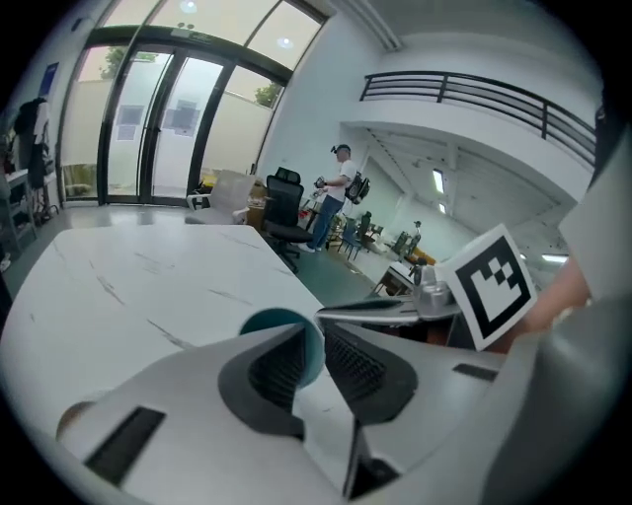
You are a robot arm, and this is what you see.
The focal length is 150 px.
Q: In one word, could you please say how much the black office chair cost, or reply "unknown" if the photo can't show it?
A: Unknown
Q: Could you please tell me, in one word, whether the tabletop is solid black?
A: No
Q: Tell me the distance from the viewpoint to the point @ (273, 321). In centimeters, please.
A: about 14 centimeters
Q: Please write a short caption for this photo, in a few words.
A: Gripper over a white marble-patterned table
